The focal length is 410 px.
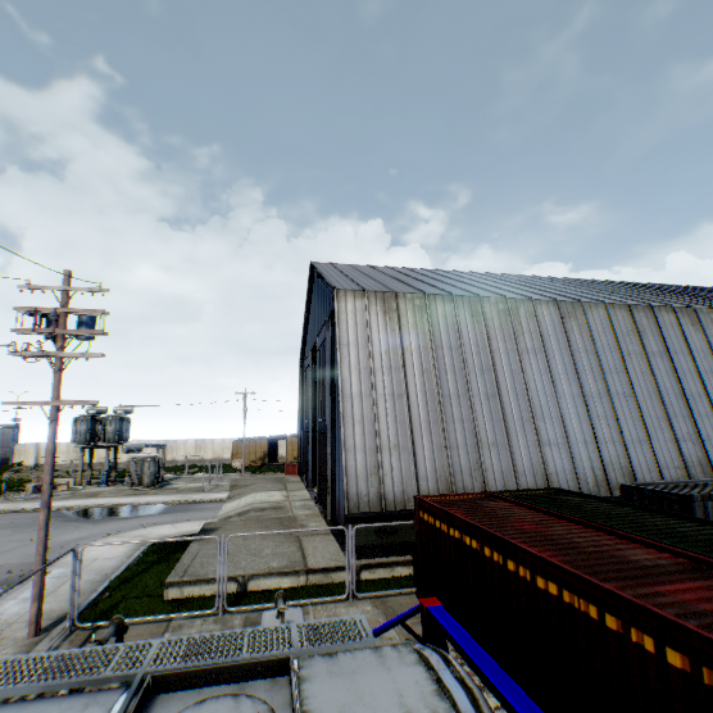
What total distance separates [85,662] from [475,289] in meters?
22.0

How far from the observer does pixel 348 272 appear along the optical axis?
25819mm

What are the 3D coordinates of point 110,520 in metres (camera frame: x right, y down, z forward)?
(-14.94, 9.95, 25.02)

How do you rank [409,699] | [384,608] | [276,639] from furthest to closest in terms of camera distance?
[384,608], [276,639], [409,699]

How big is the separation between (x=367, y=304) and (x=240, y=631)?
15161 millimetres

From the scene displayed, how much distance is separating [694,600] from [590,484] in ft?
44.4

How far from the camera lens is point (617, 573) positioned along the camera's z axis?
6374mm

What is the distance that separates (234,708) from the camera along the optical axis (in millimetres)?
3611

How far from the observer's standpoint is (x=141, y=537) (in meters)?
20.0

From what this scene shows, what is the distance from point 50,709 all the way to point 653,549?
906 cm

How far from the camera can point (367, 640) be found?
14.5ft

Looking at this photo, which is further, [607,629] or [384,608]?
[384,608]

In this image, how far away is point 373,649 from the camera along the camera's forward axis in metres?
4.25

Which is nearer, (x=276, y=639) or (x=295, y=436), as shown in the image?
(x=276, y=639)

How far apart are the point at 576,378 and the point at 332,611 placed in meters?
15.0

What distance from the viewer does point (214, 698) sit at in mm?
3776

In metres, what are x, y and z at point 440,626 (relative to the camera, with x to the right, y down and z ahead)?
(0.97, 3.11, 4.70)

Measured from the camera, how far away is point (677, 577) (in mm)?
6170

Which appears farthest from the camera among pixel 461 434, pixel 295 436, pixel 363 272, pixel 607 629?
pixel 295 436

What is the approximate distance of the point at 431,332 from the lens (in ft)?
61.6

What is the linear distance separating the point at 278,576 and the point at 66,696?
10774 millimetres

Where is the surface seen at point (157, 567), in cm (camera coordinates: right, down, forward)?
(-762, 807, 1570)

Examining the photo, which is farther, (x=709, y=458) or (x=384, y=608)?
(x=709, y=458)
